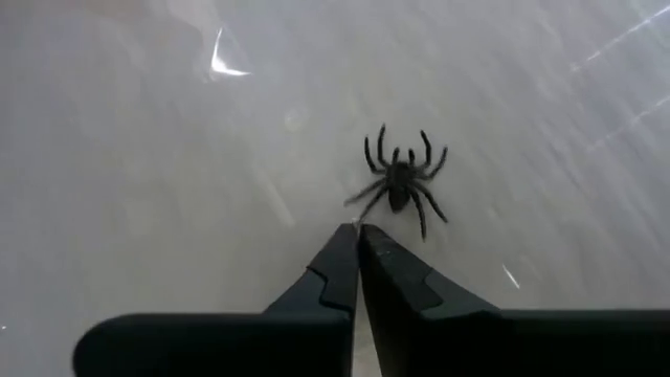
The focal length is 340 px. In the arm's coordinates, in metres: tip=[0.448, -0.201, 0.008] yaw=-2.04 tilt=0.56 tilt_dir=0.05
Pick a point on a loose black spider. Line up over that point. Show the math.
Loose black spider: at (401, 180)
Spot straight below the gripper: (365, 245)
Gap right in the picture: about 0.013 m
Gap up in the picture: about 0.021 m
Picture right, in the arm's axes = (cos(yaw), sin(yaw)) = (cos(-2.04), sin(-2.04)) = (-0.452, -0.892)
Picture up, in the arm's axes = (-sin(yaw), cos(yaw)) = (0.892, -0.452)
Move = gap right * picture right + gap up * picture up = 0.013 * (-0.452, -0.892) + 0.021 * (0.892, -0.452) = (0.013, -0.021) m
Target = tip + move = (0.448, -0.201) + (0.013, -0.021) = (0.461, -0.222) m
Length of the move = sqrt(0.013^2 + (-0.021)^2) = 0.025 m
Already lined up (within 0.02 m)? 0.025 >= 0.02, so no
